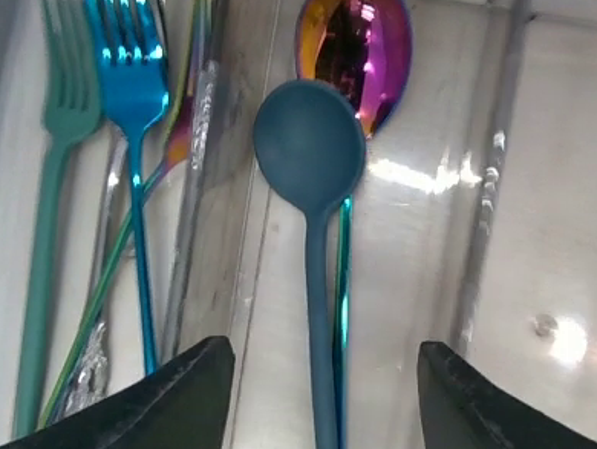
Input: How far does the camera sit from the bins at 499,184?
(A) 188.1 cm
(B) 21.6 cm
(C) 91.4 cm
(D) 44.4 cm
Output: B
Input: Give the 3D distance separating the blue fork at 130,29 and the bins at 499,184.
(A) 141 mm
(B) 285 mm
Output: A
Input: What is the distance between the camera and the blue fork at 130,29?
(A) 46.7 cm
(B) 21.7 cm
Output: B
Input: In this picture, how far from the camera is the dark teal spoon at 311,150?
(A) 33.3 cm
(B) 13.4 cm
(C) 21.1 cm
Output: C
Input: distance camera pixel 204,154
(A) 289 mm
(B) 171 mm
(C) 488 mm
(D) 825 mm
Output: B
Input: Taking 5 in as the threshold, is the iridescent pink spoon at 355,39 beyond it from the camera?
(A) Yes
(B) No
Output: A
